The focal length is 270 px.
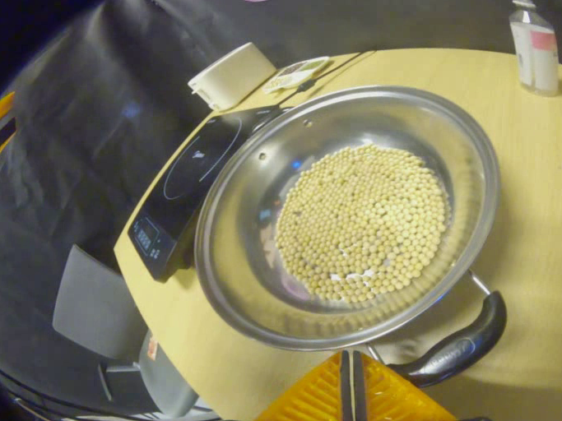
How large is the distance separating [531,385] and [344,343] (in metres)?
0.15

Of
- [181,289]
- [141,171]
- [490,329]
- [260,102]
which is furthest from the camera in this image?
[141,171]

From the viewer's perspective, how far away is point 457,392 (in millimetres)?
109

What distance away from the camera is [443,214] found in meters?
0.18

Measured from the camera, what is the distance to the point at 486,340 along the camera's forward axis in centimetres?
8.1

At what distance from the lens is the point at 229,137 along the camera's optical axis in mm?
390

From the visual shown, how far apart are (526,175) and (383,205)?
14.6 cm

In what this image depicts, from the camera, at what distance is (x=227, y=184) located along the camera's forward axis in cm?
27.6

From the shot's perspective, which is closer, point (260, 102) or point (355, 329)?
point (355, 329)

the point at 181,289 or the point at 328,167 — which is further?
the point at 181,289

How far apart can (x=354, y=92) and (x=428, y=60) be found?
278 millimetres

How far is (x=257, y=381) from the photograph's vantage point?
205 millimetres

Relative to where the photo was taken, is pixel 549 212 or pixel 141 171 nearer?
pixel 549 212

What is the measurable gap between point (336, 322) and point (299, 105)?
0.808 ft

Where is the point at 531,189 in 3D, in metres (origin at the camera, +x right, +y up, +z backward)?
(0.215, 0.033, -0.154)

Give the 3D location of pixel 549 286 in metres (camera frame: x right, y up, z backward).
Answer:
(0.192, -0.057, -0.109)

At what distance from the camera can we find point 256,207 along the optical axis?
28.6 cm

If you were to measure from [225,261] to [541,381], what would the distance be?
11.46 inches

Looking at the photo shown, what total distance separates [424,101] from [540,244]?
0.555ft

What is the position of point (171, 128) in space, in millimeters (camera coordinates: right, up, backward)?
(-428, 354, -897)

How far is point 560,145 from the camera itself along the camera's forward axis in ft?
0.49

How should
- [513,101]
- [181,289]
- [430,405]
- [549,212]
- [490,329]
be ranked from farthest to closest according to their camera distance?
[181,289] → [513,101] → [549,212] → [490,329] → [430,405]

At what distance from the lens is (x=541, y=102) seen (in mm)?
187
